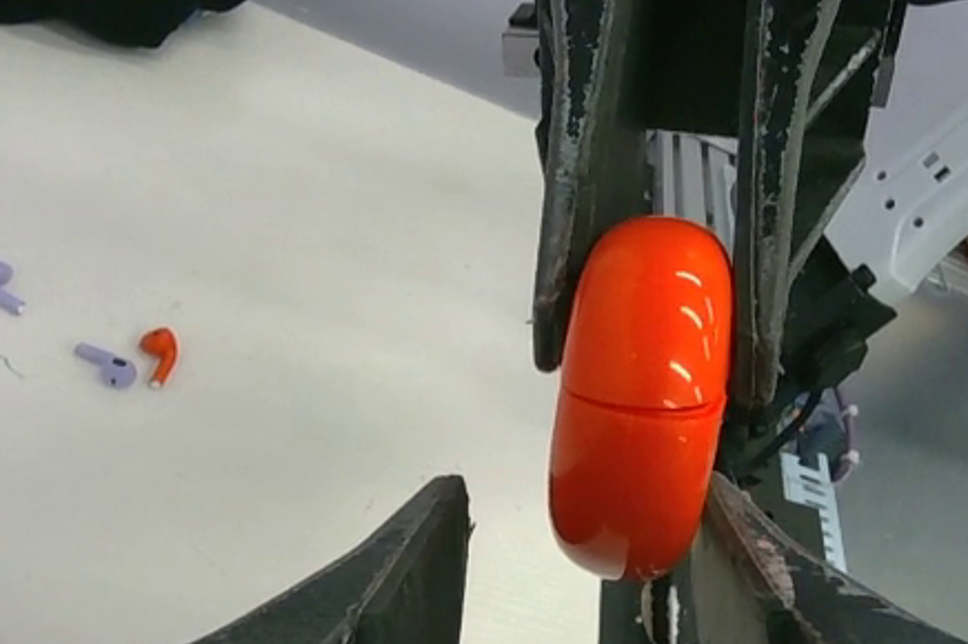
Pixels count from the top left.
- If you stood in front of the camera looking at it, would the orange charging case near (651, 320) be on your left?
Options: no | yes
- yes
- After mirroring the image left-to-right, is the orange charging case near (651, 320) on the left or right side?
Options: left | right
- left
- Which way, left or right, should you tell someone standing behind the camera and facing the same way to turn so the orange earbud near (158, 343) is straight ahead?
Options: left | right
- left
- Which side of the frame should the arm head for if it wants to touch the lilac earbud near (118, 371): right or left?
Options: right | left
- left
